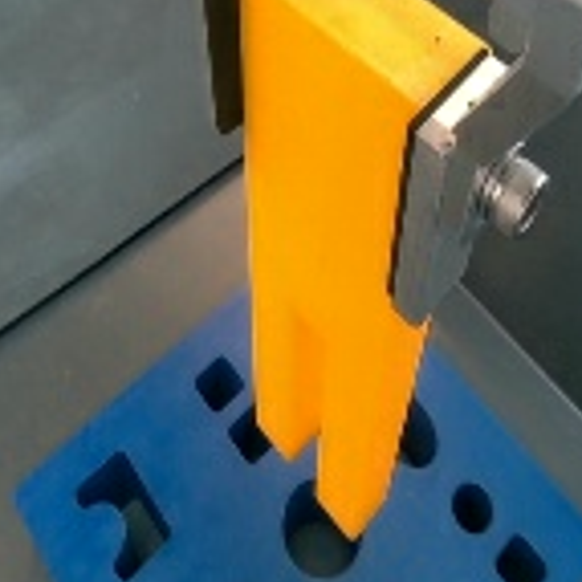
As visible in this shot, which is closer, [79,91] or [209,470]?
[209,470]

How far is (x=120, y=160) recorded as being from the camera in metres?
0.48

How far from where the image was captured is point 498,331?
45.5 cm

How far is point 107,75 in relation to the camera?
473 mm

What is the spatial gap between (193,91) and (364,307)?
377mm

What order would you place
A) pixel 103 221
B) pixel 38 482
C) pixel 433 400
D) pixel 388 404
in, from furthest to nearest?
pixel 103 221, pixel 433 400, pixel 38 482, pixel 388 404

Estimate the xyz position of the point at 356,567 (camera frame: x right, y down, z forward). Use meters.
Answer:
(0.034, 0.107, 0.326)

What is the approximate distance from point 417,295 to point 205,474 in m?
0.24

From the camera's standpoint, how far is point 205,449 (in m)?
0.36

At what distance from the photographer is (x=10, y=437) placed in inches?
16.15

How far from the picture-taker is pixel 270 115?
151mm

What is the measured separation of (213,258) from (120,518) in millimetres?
184

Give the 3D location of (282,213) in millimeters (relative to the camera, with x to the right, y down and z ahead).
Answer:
(-2, -15, 167)

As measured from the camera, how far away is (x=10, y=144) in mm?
443

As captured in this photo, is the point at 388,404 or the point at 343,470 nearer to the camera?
the point at 388,404

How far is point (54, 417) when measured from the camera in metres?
0.42

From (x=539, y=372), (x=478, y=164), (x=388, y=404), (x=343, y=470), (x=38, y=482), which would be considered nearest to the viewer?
(x=478, y=164)

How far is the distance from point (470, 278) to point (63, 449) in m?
0.29

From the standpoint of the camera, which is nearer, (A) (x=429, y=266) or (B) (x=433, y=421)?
(A) (x=429, y=266)

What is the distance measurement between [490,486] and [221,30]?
0.887 feet

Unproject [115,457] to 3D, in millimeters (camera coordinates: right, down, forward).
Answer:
(-98, 71, 357)

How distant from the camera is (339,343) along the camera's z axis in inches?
6.91

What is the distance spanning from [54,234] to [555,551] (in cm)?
35.9
